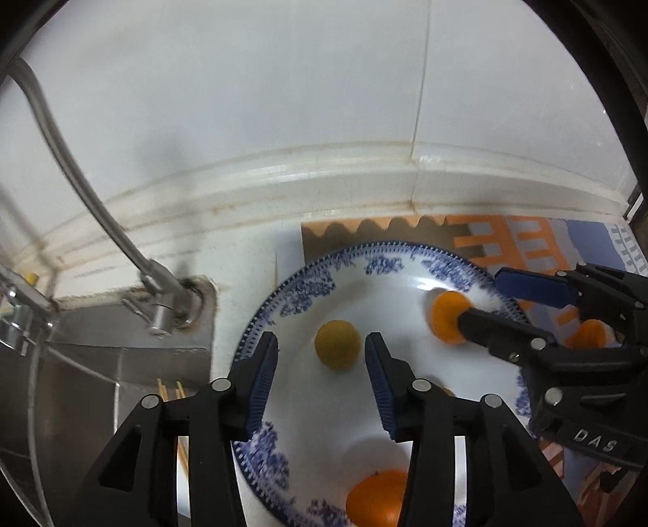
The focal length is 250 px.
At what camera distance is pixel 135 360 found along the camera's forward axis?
0.170 metres

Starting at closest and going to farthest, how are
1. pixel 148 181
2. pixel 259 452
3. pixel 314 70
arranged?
pixel 259 452, pixel 314 70, pixel 148 181

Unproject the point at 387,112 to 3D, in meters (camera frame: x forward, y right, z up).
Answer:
(0.163, 0.053, 0.129)

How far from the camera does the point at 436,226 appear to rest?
8.07 inches

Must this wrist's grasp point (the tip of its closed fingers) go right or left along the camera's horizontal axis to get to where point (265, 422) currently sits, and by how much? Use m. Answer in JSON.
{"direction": "left", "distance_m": 0.032}

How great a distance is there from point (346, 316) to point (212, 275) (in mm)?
118

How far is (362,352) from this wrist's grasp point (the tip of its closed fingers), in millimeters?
35

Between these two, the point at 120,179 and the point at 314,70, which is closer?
the point at 314,70

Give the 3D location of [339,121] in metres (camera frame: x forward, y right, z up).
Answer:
(0.168, 0.015, 0.120)

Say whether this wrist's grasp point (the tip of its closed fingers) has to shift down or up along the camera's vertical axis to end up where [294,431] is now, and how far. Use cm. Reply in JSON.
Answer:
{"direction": "down", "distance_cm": 5.5}

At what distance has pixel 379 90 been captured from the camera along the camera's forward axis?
0.479ft

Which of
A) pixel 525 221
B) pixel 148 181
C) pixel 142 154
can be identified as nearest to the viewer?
pixel 142 154

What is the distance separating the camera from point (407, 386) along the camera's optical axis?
0.077 m

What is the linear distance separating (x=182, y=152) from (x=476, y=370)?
0.916 ft

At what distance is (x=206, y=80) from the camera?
0.122 m

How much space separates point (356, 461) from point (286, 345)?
84 millimetres

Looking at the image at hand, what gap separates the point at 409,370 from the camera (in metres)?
0.087

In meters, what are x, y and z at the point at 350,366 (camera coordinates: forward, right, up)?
(0.145, 0.018, -0.056)

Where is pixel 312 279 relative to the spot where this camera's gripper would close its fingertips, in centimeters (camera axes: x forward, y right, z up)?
(4.2, -0.6, 3.2)

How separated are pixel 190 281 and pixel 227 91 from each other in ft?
0.519

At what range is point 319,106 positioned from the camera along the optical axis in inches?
6.14

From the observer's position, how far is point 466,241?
19.8cm

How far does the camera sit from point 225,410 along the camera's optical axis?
0.071 meters

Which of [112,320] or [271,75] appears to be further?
[112,320]

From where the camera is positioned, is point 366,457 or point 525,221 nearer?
point 366,457

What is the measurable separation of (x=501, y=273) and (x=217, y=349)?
198 millimetres

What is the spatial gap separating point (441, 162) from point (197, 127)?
21.7 centimetres
